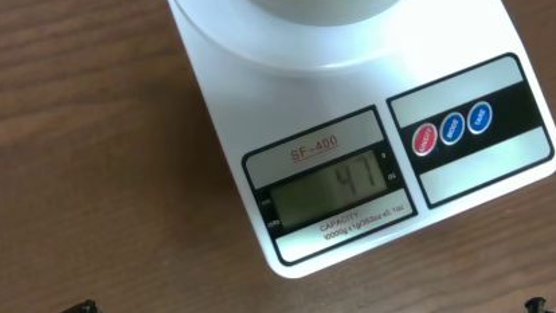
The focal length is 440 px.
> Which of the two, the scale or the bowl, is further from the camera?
scale
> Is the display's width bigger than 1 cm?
yes
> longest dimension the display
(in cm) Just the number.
5.1
